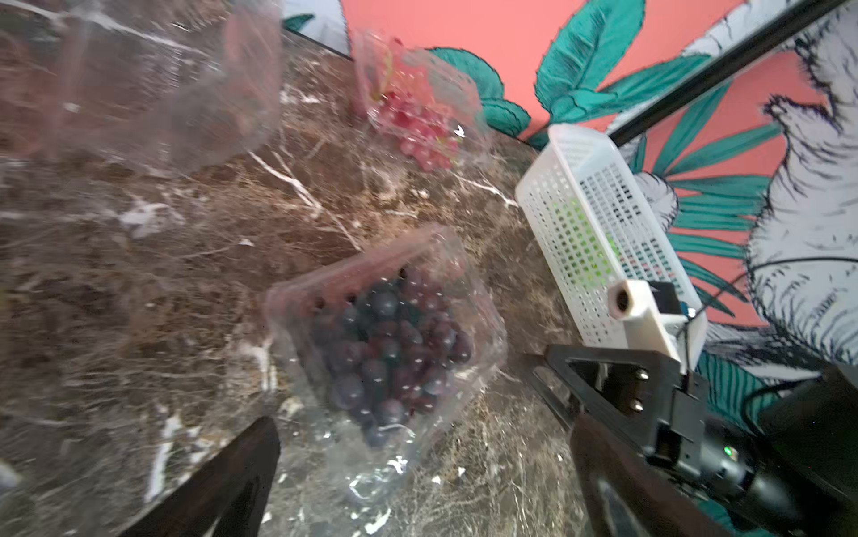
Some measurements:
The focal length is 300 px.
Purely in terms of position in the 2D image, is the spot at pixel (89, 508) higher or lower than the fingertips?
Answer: lower
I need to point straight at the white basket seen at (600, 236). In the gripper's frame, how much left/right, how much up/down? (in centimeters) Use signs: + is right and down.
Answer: [+22.1, +5.5]
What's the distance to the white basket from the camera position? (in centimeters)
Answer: 37.2
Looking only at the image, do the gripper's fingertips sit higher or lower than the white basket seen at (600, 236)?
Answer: lower
